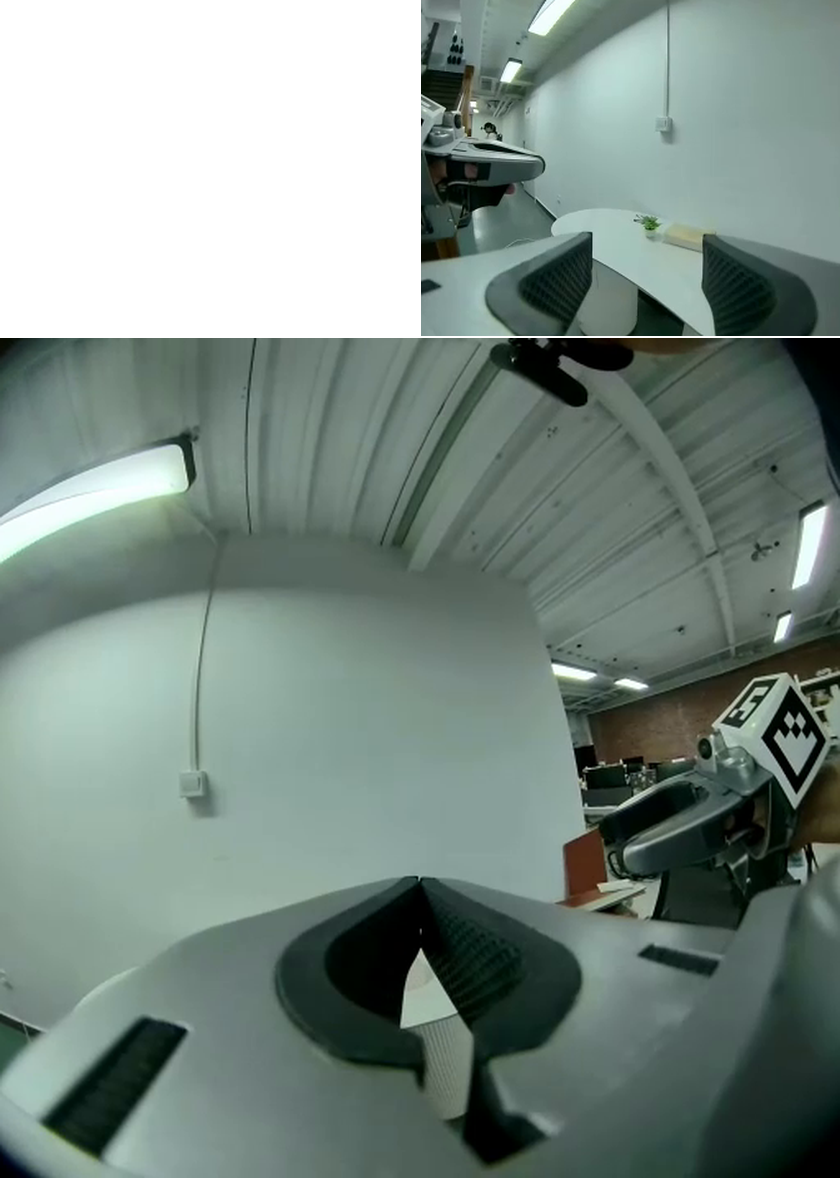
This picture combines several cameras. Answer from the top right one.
<question>From the camera's point of view, is point [599, 119] or the table @ [614, 242] farther away?</question>
<answer>Point [599, 119] is more distant.</answer>
<question>Could you estimate how far point [669, 5] is from the camera?</question>
<answer>Approximately 94.9cm.</answer>
<question>Looking at this photo, what's the depth of point [774, 199]?</question>
<answer>Its depth is about 70.5cm.</answer>
<question>What depth would a depth sensor at the camera report for point [633, 299]?</question>
<answer>Around 99.3cm.</answer>
<question>Depth to point [550, 106], please.</question>
<answer>Somewhere near 238.3cm.</answer>
<question>Does the gap between the lens and point [535, 221] exceed 500cm?</question>
<answer>No.</answer>
